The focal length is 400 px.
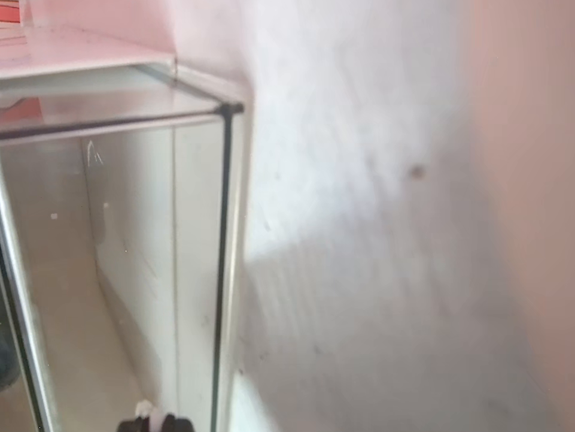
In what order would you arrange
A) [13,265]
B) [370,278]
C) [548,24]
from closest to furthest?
[548,24], [370,278], [13,265]

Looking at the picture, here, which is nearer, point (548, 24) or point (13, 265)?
point (548, 24)

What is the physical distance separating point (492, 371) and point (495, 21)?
0.034 meters

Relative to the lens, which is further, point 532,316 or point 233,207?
point 233,207

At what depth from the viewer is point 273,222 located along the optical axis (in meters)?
0.082

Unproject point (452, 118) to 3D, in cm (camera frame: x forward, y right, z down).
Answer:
(5.1, 1.6, -1.0)

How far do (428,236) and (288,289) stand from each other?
3.2 centimetres

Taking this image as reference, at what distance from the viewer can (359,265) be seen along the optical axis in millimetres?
66

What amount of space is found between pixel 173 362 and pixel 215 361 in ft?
0.120

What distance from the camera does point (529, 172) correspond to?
4.6 cm

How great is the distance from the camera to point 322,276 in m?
0.073

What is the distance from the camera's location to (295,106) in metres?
0.069

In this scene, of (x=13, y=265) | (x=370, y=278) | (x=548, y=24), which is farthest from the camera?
(x=13, y=265)

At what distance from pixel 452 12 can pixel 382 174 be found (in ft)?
0.061

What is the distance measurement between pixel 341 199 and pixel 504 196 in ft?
0.072

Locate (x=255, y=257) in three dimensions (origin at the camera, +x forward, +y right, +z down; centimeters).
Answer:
(8.9, -0.8, 0.8)

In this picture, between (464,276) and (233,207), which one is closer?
(464,276)

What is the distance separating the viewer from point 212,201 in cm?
9.7

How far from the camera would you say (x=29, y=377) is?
109 mm

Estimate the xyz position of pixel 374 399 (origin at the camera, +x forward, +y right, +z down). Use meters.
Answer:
(0.069, 0.012, 0.027)

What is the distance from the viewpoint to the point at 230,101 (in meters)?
0.084

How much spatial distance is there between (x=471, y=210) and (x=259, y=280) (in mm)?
48

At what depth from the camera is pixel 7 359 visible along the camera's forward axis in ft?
0.357
